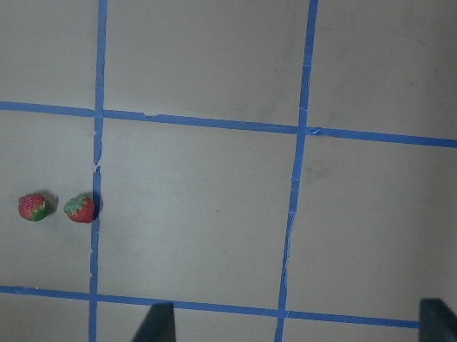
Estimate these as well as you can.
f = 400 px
Need the left-right offset of the strawberry @ [78, 208] wrt the fingertips. Answer: left: 233 millimeters
In the direction the gripper is pointing, how far off is the strawberry @ [78, 208]? Answer: 309 millimeters
